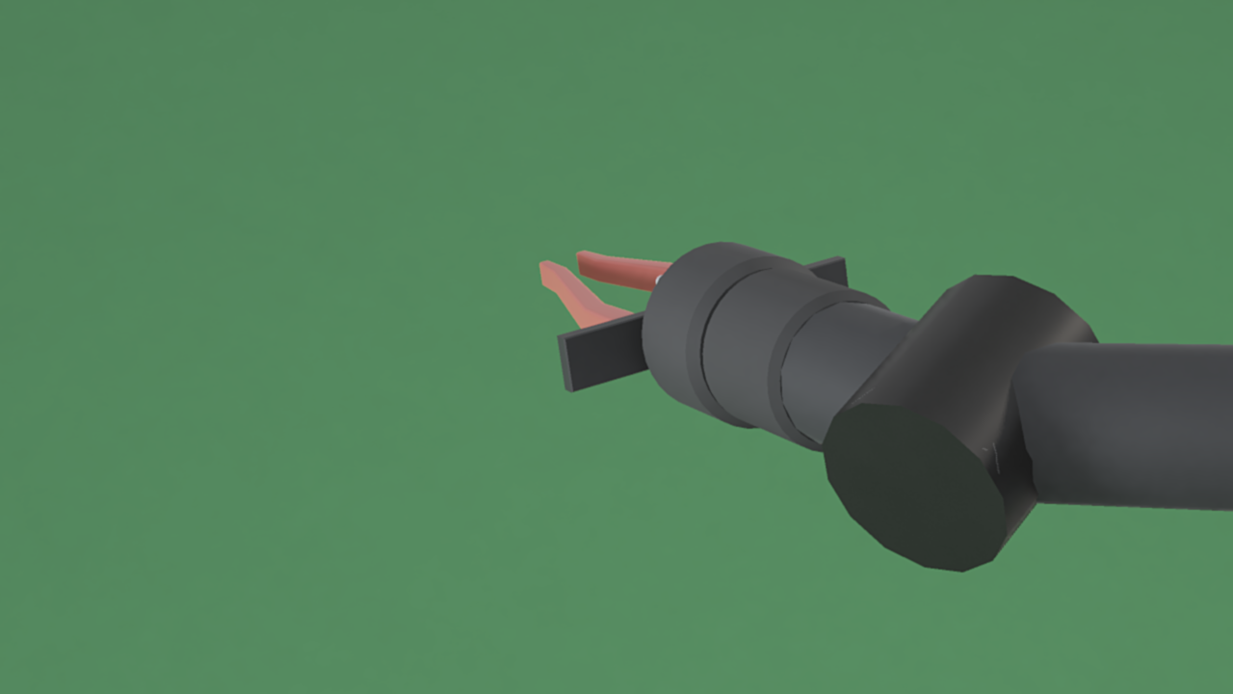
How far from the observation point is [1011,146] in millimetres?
3102

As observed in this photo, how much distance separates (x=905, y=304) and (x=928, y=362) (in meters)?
2.179

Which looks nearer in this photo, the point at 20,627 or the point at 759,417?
the point at 759,417

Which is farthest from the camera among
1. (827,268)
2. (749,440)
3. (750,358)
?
(749,440)

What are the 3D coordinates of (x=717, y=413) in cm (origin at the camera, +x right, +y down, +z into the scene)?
(3.5, 2.3, 85.3)

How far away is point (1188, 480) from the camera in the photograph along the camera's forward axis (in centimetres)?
70.5

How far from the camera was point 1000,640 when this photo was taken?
2527 mm

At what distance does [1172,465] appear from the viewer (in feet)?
2.310

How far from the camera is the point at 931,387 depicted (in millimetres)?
719

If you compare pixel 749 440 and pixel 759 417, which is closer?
pixel 759 417

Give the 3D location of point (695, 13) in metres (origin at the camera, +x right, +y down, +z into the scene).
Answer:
(0.106, -0.443, 3.307)

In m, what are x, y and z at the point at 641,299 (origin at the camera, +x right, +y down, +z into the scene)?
(0.029, -0.056, 2.902)

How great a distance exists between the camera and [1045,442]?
28.27 inches

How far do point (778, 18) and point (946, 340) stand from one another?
2.601 meters

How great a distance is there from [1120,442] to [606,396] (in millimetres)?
2083

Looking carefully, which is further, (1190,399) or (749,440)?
(749,440)

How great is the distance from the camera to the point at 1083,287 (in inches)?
114.63

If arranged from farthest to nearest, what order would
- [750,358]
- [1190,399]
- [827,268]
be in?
1. [827,268]
2. [750,358]
3. [1190,399]

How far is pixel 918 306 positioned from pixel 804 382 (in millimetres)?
2121

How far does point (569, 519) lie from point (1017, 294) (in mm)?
1922

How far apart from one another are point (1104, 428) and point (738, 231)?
228.3 cm

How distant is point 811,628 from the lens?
2.540m

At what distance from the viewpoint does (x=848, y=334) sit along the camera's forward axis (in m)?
0.782
